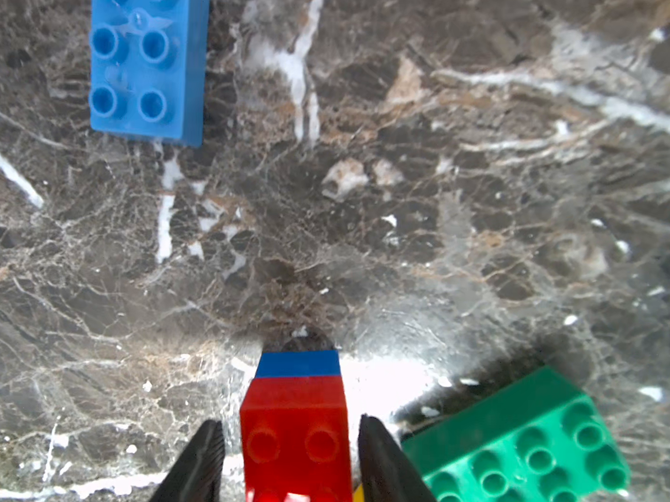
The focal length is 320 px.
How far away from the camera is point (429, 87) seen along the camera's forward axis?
11.8 centimetres

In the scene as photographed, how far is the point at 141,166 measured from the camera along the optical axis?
4.52 inches

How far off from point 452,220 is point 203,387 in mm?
119

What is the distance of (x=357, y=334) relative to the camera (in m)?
0.130

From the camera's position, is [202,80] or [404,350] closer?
[202,80]

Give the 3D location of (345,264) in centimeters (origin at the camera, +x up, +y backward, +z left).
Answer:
(-0.5, -12.6, -0.3)

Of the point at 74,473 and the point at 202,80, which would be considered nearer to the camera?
the point at 202,80

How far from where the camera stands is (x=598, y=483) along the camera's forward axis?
0.117m

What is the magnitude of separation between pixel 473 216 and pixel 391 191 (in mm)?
31

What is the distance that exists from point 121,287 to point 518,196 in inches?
6.17

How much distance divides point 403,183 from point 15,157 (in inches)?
6.08

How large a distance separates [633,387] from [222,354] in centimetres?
15.9

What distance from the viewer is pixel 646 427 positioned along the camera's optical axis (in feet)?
0.467

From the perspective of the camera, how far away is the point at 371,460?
0.273 ft

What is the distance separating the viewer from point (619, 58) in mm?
121

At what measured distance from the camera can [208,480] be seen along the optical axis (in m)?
0.075

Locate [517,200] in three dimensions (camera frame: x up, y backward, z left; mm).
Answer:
(17, -126, -64)

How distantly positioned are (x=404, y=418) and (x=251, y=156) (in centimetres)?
11.6

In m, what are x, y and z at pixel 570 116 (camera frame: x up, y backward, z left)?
(0.043, -0.123, -0.079)

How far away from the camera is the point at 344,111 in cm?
11.7
